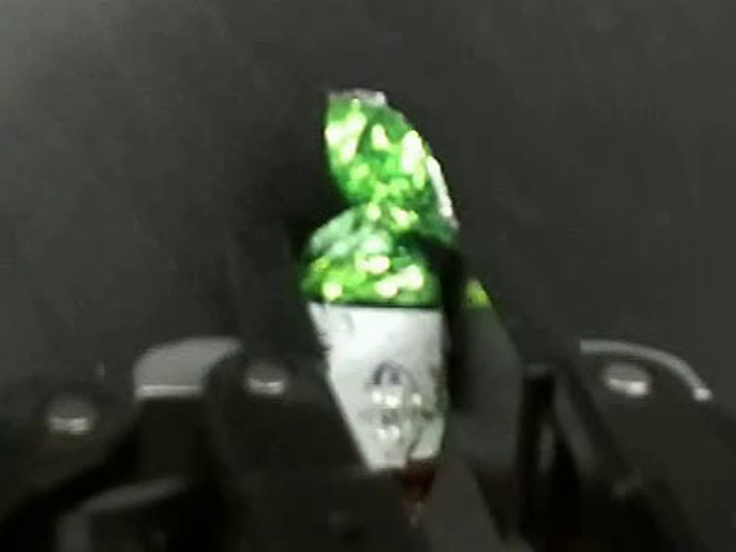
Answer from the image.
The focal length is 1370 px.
camera to the surface at (528, 23) distance pls
(Unit: mm)
185 millimetres.
Estimate the camera's range to the surface at (107, 276). (Unit: mm)
185 millimetres.
How far is the surface at (192, 334) beyond the green-ended sweet near (377, 250) as seen from the camera, in mm?
26 millimetres.
Tell which is farther away: the surface at (653, 338) or the surface at (246, 314).
The surface at (653, 338).
how far between the surface at (246, 314) and the green-ended sweet near (377, 250)
(Unit: mm)
22 millimetres.
I need the actual distance from the surface at (192, 334) to the surface at (107, 276), not the on-screen one. (Unit: mm)
14 millimetres.
Camera distance of the surface at (490, 172), in mm?
190 millimetres.
